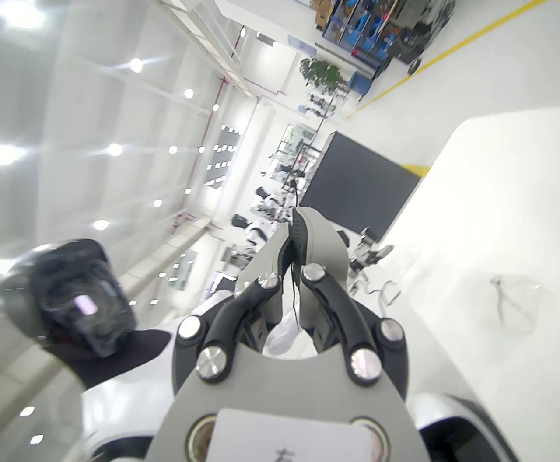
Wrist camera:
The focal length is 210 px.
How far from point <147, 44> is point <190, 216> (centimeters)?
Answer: That's roughly 462.3 cm.
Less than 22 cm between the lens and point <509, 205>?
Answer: no
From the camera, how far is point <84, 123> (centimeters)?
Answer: About 317.2 cm from the camera.
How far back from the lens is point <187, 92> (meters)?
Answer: Looks like 5.231 m.
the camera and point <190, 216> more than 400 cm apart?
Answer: yes
